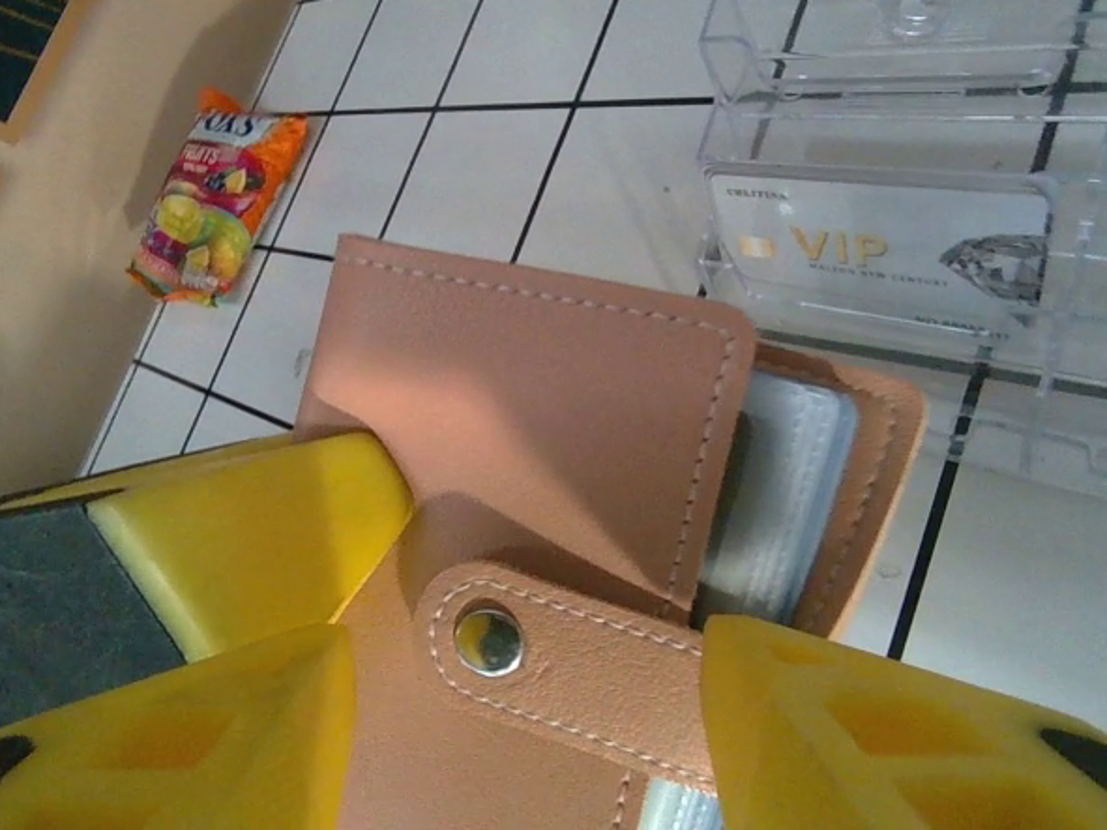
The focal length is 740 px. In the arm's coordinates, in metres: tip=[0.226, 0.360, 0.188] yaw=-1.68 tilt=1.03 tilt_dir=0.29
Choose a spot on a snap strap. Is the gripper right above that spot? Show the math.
Snap strap: pixel (564, 652)
Going straight down, the gripper lands at: (546, 664)
Error right in the picture ≈ 0.002 m
Error up in the picture ≈ 0.001 m
Picture right, in the arm's axes = (cos(yaw), sin(yaw)) = (cos(-1.68), sin(-1.68)) = (-0.109, -0.994)
Picture up, in the arm's axes = (-sin(yaw), cos(yaw)) = (0.994, -0.109)
Move = error right · picture right + error up · picture up = 0.002 · (-0.109, -0.994) + 0.001 · (0.994, -0.109) = (0.001, -0.002) m
Target = tip + move = (0.226, 0.360) + (0.001, -0.002) = (0.227, 0.358) m
Length of the move = √(0.001² + (-0.002)²) = 0.002 m
Lined up (within 0.02 m)? 0.002 < 0.02, so yes
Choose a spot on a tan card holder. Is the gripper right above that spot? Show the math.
Tan card holder: pixel (546, 400)
Going straight down, the gripper lands at: (546, 664)
Error right in the picture ≈ 0.006 m
Error up in the picture ≈ 0.034 m
Picture right, in the arm's axes = (cos(yaw), sin(yaw)) = (cos(-1.68), sin(-1.68)) = (-0.109, -0.994)
Picture up, in the arm's axes = (-sin(yaw), cos(yaw)) = (0.994, -0.109)
Move = error right · picture right + error up · picture up = 0.006 · (-0.109, -0.994) + 0.034 · (0.994, -0.109) = (0.033, -0.010) m
Target = tip + move = (0.226, 0.360) + (0.033, -0.010) = (0.259, 0.350) m
Length of the move = √(0.033² + (-0.010)²) = 0.034 m
Lined up (within 0.02 m)? 0.034 ≥ 0.02, so no
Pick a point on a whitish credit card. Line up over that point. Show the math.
Whitish credit card: pixel (883, 251)
Going straight down, the gripper lands at: (546, 664)
Error right in the picture ≈ 0.047 m
Error up in the picture ≈ 0.113 m
Picture right, in the arm's axes = (cos(yaw), sin(yaw)) = (cos(-1.68), sin(-1.68)) = (-0.109, -0.994)
Picture up, in the arm's axes = (-sin(yaw), cos(yaw)) = (0.994, -0.109)
Move = error right · picture right + error up · picture up = 0.047 · (-0.109, -0.994) + 0.113 · (0.994, -0.109) = (0.107, -0.059) m
Target = tip + move = (0.226, 0.360) + (0.107, -0.059) = (0.333, 0.301) m
Length of the move = √(0.107² + (-0.059)²) = 0.122 m
Lined up already (within 0.02 m)? 0.122 ≥ 0.02, so no
